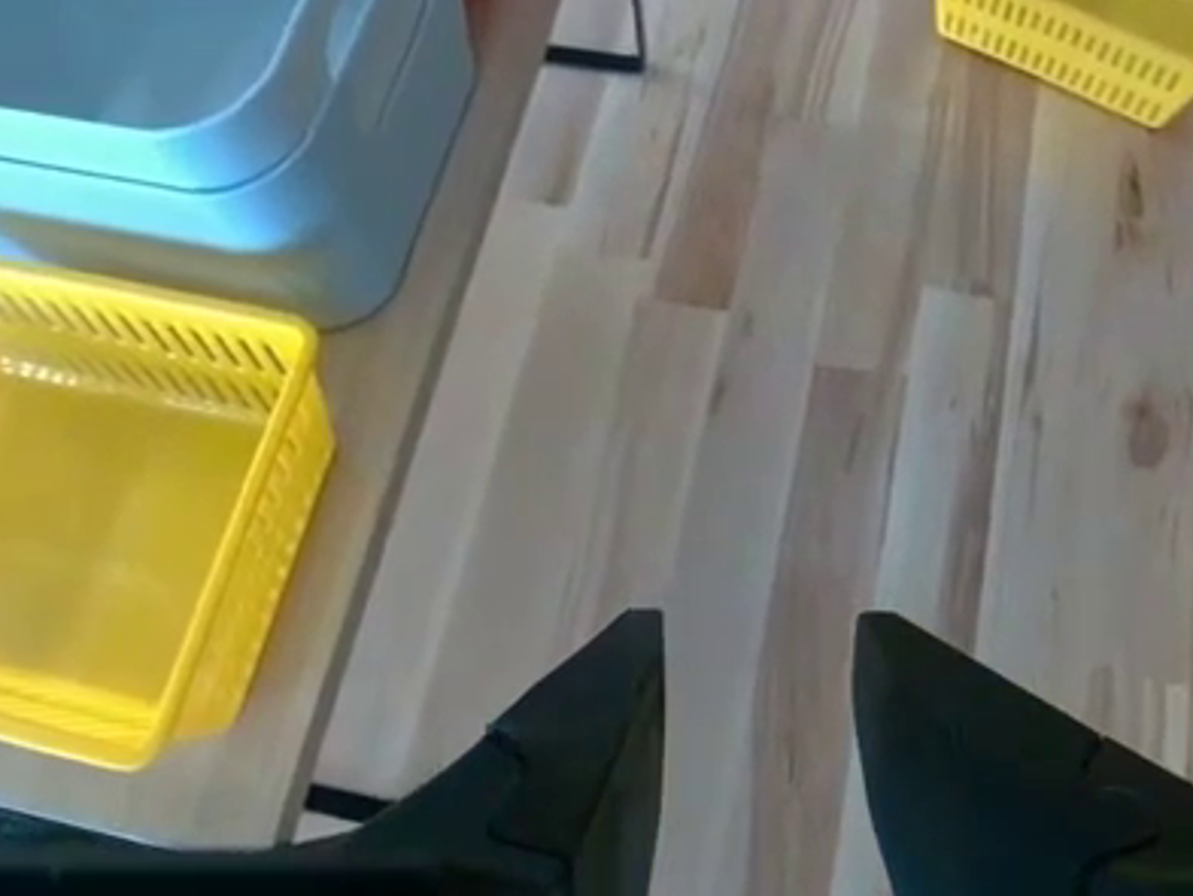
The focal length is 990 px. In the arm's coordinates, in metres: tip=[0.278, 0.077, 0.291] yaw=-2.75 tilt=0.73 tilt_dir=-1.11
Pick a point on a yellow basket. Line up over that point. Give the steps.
Yellow basket: at (22, 444)
Where the gripper would land: (761, 817)
Gap right in the image ≈ -0.225 m
Gap up in the image ≈ 0.100 m
Image right, in the arm's axes = (cos(yaw), sin(yaw)) = (cos(-2.75), sin(-2.75)) = (-0.924, -0.382)
Image up, in the arm's axes = (-sin(yaw), cos(yaw)) = (0.382, -0.924)
Move = gap right × image right + gap up × image up = -0.225 × (-0.924, -0.382) + 0.100 × (0.382, -0.924) = (0.246, -0.006) m
New position = tip + move = (0.278, 0.077) + (0.246, -0.006) = (0.524, 0.071) m
Distance to move = √(0.246² + (-0.006)²) = 0.246 m
Lined up to begin with (within 0.02 m)? 0.246 ≥ 0.02, so no
